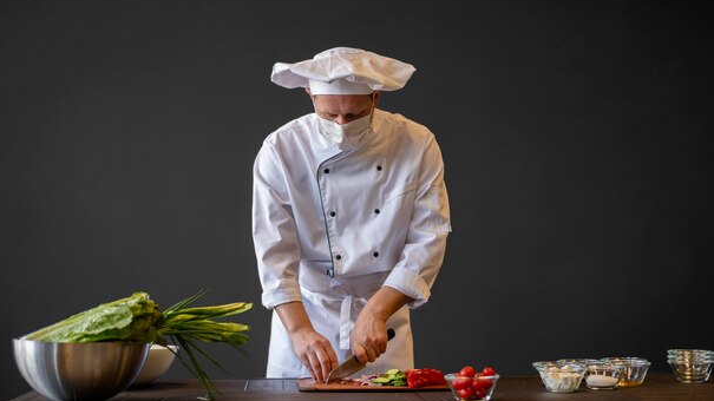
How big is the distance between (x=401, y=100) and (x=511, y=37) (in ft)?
2.12

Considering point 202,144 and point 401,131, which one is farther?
point 202,144

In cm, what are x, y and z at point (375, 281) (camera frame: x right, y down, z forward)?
(6, 24, 274)

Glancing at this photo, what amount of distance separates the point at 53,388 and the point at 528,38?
3317 millimetres

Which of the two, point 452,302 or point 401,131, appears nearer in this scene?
point 401,131

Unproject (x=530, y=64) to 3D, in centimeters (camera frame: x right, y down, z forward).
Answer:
(87, -68, 457)

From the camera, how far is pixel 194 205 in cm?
434

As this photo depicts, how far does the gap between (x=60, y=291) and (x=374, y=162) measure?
217cm

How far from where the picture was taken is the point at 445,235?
262 cm

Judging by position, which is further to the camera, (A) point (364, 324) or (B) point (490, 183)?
(B) point (490, 183)

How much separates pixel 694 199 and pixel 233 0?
2.52 m

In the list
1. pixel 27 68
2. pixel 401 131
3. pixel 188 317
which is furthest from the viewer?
pixel 27 68

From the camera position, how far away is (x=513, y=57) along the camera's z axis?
4560 millimetres

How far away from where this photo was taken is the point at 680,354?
221 centimetres

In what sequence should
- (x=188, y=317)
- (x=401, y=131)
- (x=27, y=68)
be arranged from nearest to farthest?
(x=188, y=317)
(x=401, y=131)
(x=27, y=68)

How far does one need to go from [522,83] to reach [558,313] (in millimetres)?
1160

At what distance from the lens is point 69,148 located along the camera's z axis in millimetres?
4284

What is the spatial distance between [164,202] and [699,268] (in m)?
2.69

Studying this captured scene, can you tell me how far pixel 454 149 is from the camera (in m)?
4.51

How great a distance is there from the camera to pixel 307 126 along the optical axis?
2.71 metres

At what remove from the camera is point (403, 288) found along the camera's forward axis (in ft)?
8.18

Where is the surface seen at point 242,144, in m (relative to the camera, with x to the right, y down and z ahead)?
(-0.55, -0.27, 4.38)

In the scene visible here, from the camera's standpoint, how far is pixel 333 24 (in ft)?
14.6
